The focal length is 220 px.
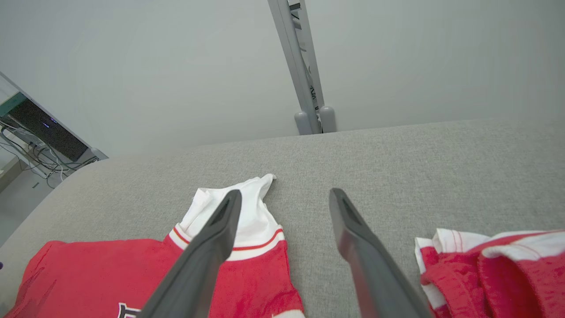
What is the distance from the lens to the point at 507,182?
209 mm

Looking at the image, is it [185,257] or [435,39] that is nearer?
[185,257]

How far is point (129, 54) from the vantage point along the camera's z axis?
55.8cm

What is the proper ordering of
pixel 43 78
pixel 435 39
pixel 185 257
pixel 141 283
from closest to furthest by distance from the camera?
pixel 185 257 → pixel 141 283 → pixel 435 39 → pixel 43 78

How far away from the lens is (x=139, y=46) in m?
0.537

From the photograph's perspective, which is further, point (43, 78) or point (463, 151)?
point (43, 78)

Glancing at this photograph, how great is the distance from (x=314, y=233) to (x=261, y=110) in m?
0.469

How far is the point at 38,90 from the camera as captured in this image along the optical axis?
2.288 ft

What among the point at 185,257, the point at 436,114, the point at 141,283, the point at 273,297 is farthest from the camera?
the point at 436,114

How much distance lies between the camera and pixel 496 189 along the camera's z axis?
20.7 centimetres

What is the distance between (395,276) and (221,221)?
0.195 feet

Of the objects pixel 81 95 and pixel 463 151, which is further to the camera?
pixel 81 95

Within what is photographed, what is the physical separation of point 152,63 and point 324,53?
17.61 inches

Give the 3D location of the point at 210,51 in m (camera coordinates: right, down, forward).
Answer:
(-0.173, -0.257, 0.523)

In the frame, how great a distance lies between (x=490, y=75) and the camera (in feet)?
1.427

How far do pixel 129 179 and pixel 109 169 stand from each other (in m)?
0.118

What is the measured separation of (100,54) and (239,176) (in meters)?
0.581

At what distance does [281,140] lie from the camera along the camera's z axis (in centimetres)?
37.3

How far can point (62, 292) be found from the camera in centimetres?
26.5

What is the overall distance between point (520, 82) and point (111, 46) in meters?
0.953

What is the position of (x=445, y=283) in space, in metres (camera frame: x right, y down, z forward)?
(0.107, 0.082, 0.138)

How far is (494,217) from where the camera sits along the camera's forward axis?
189mm

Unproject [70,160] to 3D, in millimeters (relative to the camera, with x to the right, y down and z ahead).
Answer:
(-1300, 17, 1290)
